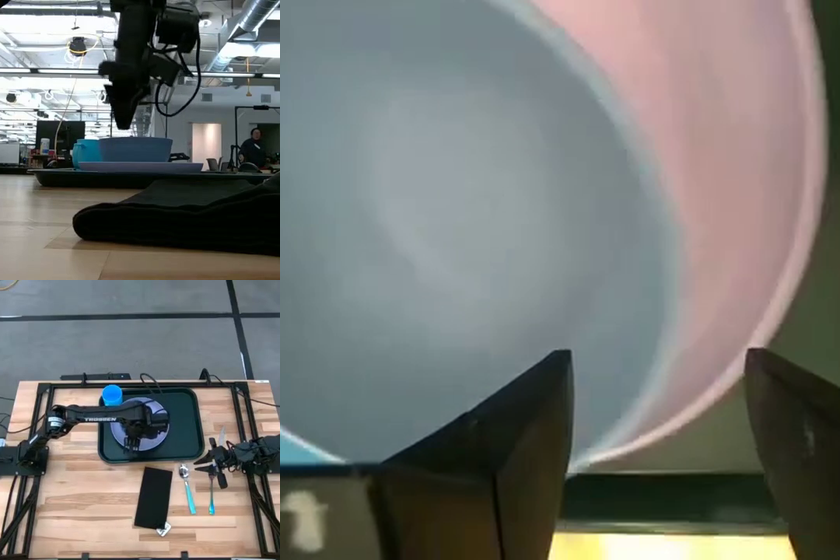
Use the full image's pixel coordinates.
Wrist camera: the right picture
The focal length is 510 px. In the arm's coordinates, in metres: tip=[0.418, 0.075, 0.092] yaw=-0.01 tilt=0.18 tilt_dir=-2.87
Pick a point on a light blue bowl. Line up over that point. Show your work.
Light blue bowl: pixel (397, 202)
Going straight down, the gripper lands at: (682, 262)
Offset right in the image ≈ -0.111 m
Offset up in the image ≈ 0.014 m
Image right, in the arm's axes = (cos(yaw), sin(yaw)) = (cos(-0.01), sin(-0.01)) = (1.000, -0.010)
Image up, in the arm's axes = (-sin(yaw), cos(yaw)) = (0.010, 1.000)
Move = offset right × image right + offset up × image up = -0.111 × (1.000, -0.010) + 0.014 × (0.010, 1.000) = (-0.111, 0.015) m
New position = tip + move = (0.418, 0.075) + (-0.111, 0.015) = (0.307, 0.090) m
Distance to move = √((-0.111)² + 0.015²) = 0.112 m
Lined up before moving (within 0.02 m)? 0.112 ≥ 0.02, so no
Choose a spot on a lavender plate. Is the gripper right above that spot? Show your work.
Lavender plate: pixel (741, 156)
Going straight down, the gripper lands at: (682, 262)
Offset right in the image ≈ 0.016 m
Offset up in the image ≈ 0.036 m
Image right, in the arm's axes = (cos(yaw), sin(yaw)) = (cos(-0.01), sin(-0.01)) = (1.000, -0.010)
Image up, in the arm's axes = (-sin(yaw), cos(yaw)) = (0.010, 1.000)
Move = offset right × image right + offset up × image up = 0.016 × (1.000, -0.010) + 0.036 × (0.010, 1.000) = (0.016, 0.036) m
New position = tip + move = (0.418, 0.075) + (0.016, 0.036) = (0.434, 0.111) m
Distance to move = √(0.016² + 0.036²) = 0.039 m
Lined up (within 0.02 m)? 0.039 ≥ 0.02, so no
